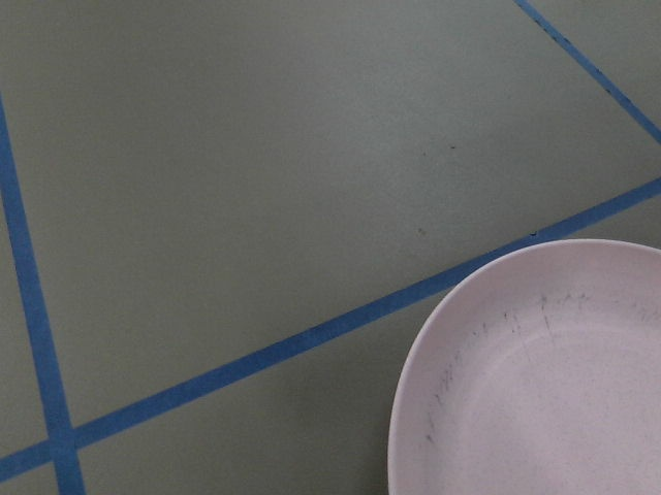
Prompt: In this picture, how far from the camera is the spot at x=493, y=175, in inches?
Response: 10.9 in

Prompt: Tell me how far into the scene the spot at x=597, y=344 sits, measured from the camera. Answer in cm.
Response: 23.3 cm

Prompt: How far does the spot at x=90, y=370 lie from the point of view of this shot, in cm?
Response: 19.9 cm

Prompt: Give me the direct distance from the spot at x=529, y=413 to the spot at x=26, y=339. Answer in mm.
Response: 220 mm

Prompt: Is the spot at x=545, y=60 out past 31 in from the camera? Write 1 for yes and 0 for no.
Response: 0

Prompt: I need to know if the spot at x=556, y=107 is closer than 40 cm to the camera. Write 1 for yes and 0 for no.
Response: 1

